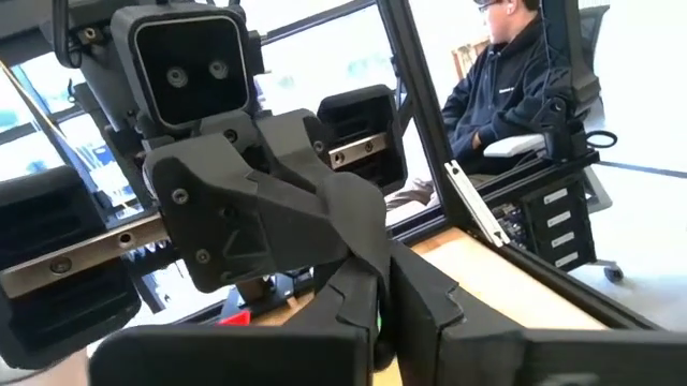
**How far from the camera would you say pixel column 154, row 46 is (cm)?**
about 13.9 centimeters

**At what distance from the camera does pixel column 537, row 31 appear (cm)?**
about 111.1 centimeters

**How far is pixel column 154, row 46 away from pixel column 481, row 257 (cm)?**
about 46.4 centimeters

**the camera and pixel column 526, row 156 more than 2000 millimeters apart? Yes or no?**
no

